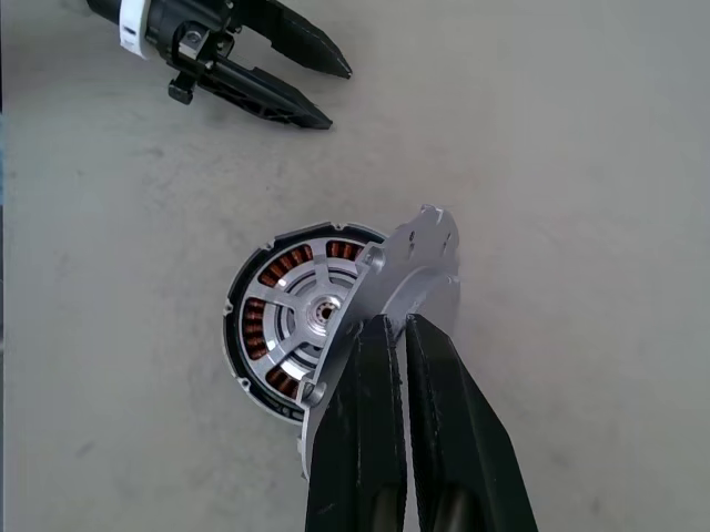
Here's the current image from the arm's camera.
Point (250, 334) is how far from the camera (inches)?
Roughly 7 inches
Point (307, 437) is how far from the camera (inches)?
Roughly 4 inches
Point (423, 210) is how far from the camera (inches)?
Roughly 4 inches
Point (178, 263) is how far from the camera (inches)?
Roughly 9 inches
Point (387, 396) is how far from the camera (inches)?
Roughly 3 inches
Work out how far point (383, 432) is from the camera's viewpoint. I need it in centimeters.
Roughly 7 centimeters
